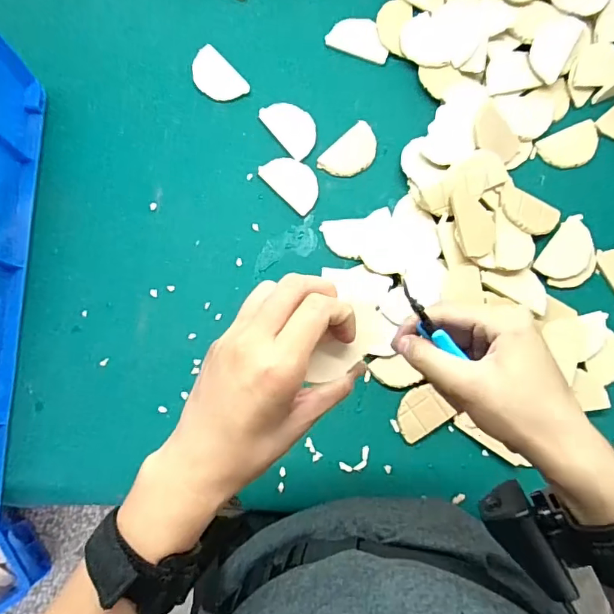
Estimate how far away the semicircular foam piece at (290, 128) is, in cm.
52.8
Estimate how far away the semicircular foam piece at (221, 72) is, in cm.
53.8
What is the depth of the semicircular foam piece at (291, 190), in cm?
52.2
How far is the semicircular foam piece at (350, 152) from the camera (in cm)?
52.3
